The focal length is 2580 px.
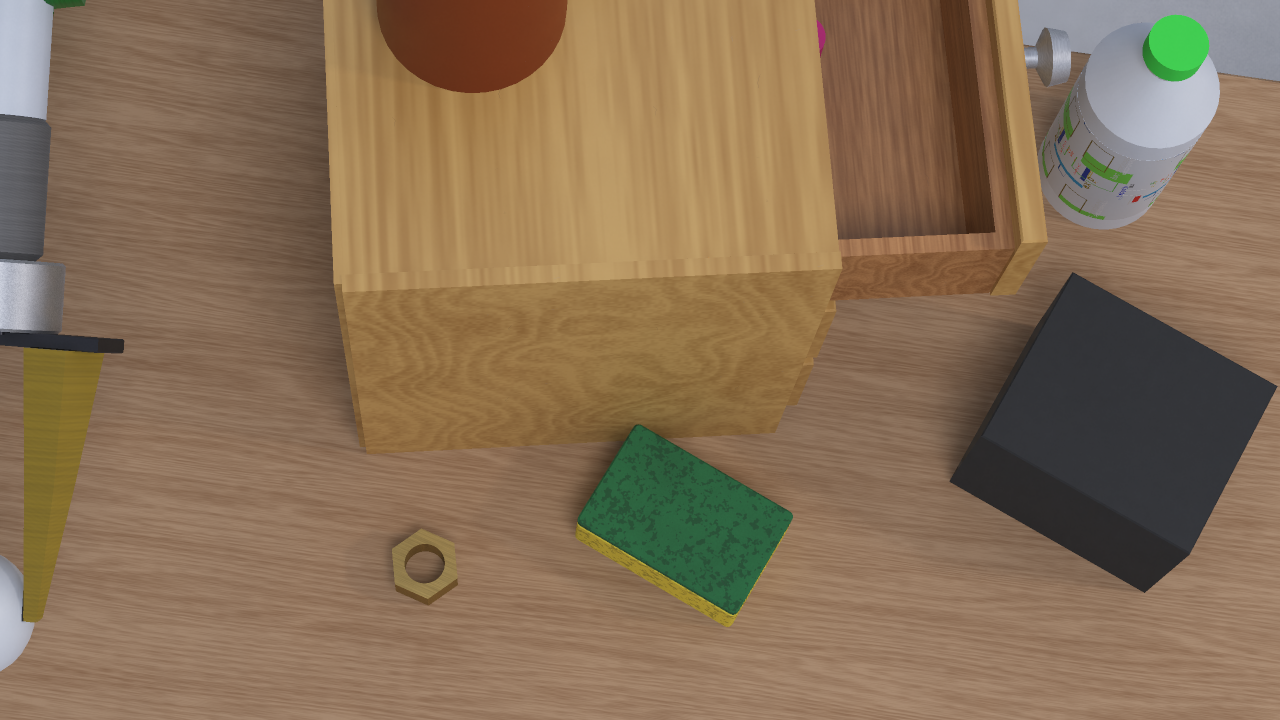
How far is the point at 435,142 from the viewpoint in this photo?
3.689 feet

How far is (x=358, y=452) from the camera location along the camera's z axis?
1.352 metres

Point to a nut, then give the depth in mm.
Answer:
(415, 547), 1324 mm

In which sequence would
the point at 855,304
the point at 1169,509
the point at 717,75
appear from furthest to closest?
the point at 855,304 > the point at 1169,509 > the point at 717,75

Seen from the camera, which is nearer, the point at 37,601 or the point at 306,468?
the point at 37,601

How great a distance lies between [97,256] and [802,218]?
0.439 metres

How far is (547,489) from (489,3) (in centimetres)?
37.2

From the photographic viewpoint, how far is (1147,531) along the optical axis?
1272 millimetres

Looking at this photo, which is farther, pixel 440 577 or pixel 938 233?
pixel 440 577

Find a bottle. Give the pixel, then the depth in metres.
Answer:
[1129,122], 1.296 metres

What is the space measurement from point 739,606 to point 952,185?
242mm

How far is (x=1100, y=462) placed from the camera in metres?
1.280

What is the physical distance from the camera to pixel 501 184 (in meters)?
1.120

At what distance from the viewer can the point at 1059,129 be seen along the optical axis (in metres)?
1.368

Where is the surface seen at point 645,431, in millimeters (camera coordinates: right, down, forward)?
(3, 37, 1325)

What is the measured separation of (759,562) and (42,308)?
40.7cm

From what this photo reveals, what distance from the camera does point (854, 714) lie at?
4.353 feet

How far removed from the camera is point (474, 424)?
1.312 meters

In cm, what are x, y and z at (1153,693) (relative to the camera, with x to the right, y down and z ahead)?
(26.7, 17.3, 134.0)
